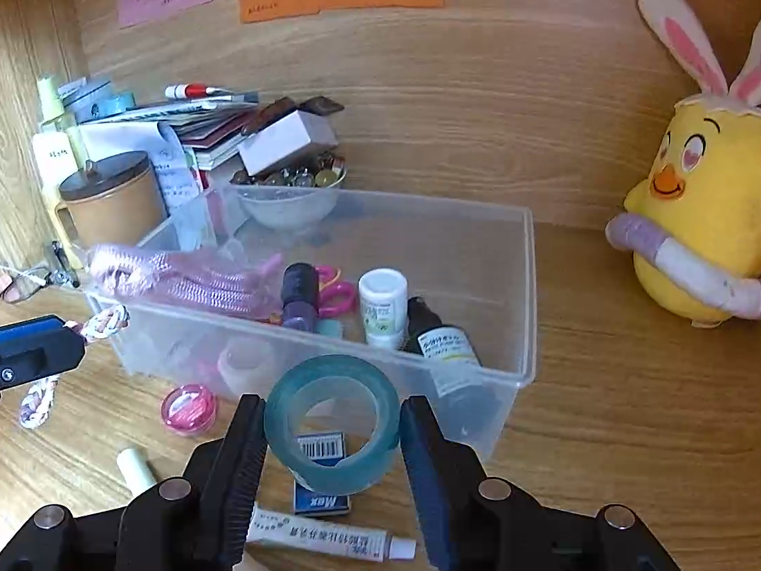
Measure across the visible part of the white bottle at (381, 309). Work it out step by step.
Physical size ≈ 2.8 cm
Opposite edges: (360, 309), (407, 309)
Size in the image = 407 - 360 = 47 px
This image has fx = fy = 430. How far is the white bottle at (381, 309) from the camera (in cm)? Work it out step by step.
Depth = focal length × physical size / size in the image = 430 × 2.8 / 47 = 25.6 cm
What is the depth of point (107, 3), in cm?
38.8
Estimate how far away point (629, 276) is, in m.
0.311
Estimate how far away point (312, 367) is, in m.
0.126
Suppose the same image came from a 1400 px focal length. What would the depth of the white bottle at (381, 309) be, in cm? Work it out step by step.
Depth = focal length × physical size / size in the image = 1400 × 2.8 / 47 = 83.4 cm
